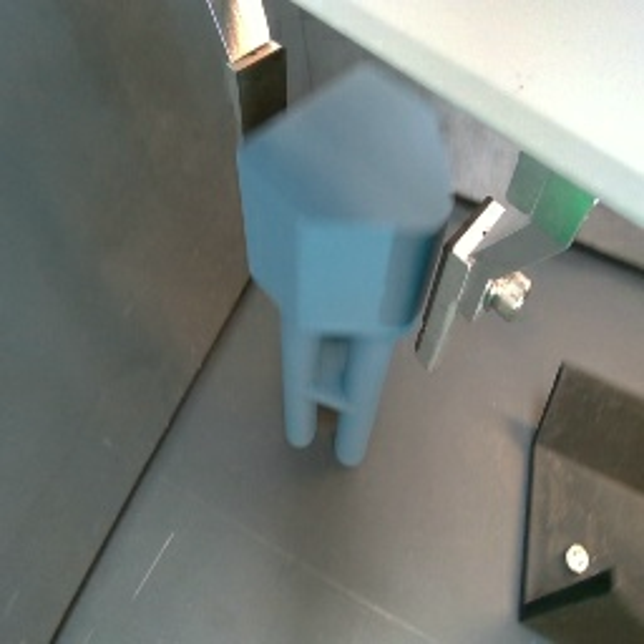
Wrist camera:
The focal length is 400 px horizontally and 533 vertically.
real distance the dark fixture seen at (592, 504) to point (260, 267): 21.6 cm
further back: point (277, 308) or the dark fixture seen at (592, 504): point (277, 308)
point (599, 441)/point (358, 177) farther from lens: point (599, 441)
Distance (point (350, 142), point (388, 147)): 1.2 cm
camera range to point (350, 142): 12.6 cm
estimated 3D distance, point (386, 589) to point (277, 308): 15.2 cm
